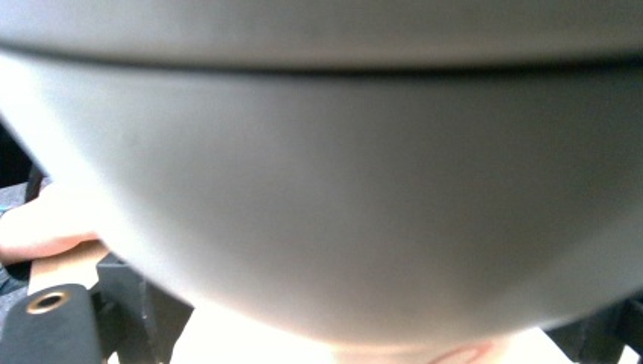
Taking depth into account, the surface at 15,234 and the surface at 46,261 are 51 mm apart.
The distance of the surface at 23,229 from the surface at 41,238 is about 16 mm.
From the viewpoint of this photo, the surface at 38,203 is 303 mm away.
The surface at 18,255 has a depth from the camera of 298 mm.
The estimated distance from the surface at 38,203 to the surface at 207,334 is 199 mm.
